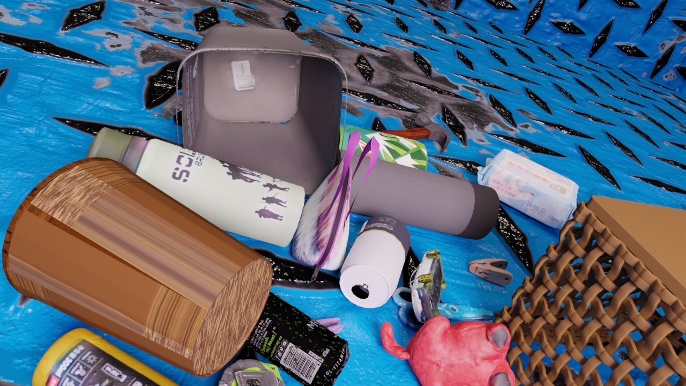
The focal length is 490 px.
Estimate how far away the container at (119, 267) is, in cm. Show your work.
Edges: (20, 204), (260, 315)
Real size parallel to the image plane ≈ 21.5 cm
Apparent size = √((260 − 20)² + (315 − 204)²) = 264 px
Depth = focal length × real size ÷ apparent size = 490 × 21.5 ÷ 264 = 39.9 cm
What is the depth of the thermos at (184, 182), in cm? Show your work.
Edges: (89, 149), (300, 219)
Real size parallel to the image plane ≈ 25.1 cm
Apparent size = √((300 − 89)² + (219 − 149)²) = 222 px
Depth = focal length × real size ÷ apparent size = 490 × 25.1 ÷ 222 = 55.4 cm
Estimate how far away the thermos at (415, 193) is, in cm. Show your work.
Edges: (351, 182), (497, 216)
Real size parallel to the image plane ≈ 21.5 cm
Apparent size = √((497 − 351)² + (216 − 182)²) = 150 px
Depth = focal length × real size ÷ apparent size = 490 × 21.5 ÷ 150 = 70.2 cm
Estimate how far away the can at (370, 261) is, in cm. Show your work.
Edges: (397, 219), (355, 304)
Real size parallel to the image plane ≈ 11.2 cm
Apparent size = √((397 − 355)² + (304 − 219)²) = 95 px
Depth = focal length × real size ÷ apparent size = 490 × 11.2 ÷ 95 = 57.8 cm
